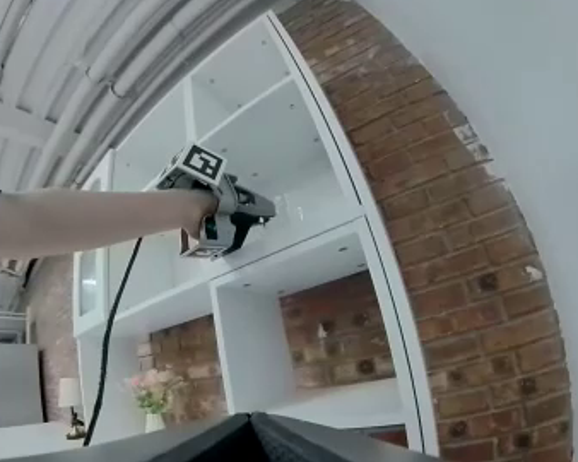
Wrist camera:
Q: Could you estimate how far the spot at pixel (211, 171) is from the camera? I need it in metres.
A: 0.364 metres
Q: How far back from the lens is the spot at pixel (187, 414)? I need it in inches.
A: 29.3 inches
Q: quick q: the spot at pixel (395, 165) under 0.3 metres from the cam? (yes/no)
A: no
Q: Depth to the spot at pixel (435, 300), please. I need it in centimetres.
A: 53.9 centimetres
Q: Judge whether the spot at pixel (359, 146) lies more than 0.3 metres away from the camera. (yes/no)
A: yes
